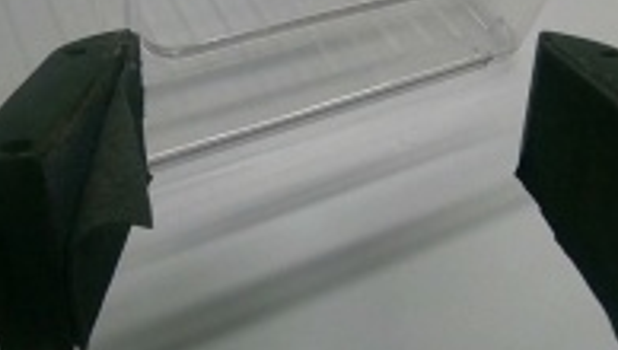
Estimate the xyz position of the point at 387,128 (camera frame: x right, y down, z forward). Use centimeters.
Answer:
(2.0, -1.2, 18.1)

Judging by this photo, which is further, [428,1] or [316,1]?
[316,1]

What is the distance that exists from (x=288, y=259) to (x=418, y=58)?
0.076 m

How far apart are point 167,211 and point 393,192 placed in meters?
0.054

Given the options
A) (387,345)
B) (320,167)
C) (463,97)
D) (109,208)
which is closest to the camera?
(109,208)

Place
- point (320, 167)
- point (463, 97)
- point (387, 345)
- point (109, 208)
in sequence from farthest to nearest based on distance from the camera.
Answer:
point (463, 97) → point (320, 167) → point (387, 345) → point (109, 208)

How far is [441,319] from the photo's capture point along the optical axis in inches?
6.02

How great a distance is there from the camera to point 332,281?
0.154m

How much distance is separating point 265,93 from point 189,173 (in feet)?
0.104

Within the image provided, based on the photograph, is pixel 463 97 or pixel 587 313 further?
pixel 463 97

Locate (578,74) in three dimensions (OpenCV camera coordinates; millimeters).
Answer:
(37, -14, 94)

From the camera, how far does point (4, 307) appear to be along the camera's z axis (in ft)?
0.264

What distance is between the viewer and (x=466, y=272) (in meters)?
0.161

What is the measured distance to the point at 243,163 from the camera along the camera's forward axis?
0.168 meters

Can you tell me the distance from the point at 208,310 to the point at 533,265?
77mm

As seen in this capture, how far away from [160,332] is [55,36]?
0.207ft

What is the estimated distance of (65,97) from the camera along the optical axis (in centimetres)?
8.5

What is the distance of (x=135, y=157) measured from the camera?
9.8 centimetres

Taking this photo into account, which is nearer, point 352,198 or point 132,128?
point 132,128

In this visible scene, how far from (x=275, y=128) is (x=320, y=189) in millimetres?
20

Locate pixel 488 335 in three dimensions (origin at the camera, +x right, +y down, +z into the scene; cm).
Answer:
(3.9, 3.5, 15.3)

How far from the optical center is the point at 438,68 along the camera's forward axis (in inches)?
7.72

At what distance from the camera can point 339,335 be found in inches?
5.79
